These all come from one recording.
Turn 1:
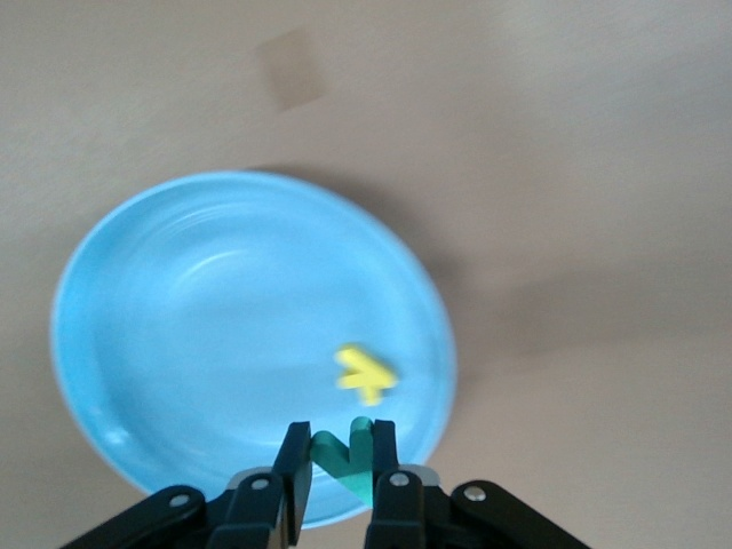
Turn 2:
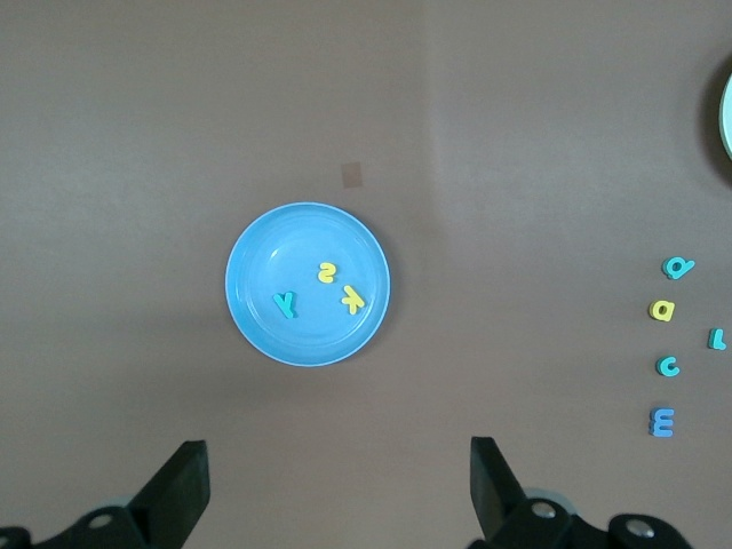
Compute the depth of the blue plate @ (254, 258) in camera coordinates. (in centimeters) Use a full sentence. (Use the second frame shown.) Seen from the camera, the blue plate @ (254, 258) lies at a depth of 54.0 centimetres.
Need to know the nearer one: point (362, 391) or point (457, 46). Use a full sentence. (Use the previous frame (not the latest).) Between point (362, 391) and point (457, 46), the one that comes first in depth is point (457, 46).
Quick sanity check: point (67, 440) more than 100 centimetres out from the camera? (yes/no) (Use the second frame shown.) No.
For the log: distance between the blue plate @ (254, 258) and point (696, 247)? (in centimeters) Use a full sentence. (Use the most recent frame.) The distance of the blue plate @ (254, 258) from point (696, 247) is about 54.3 centimetres.
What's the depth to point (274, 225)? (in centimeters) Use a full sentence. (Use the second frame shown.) Point (274, 225) sits 53.6 centimetres from the camera.
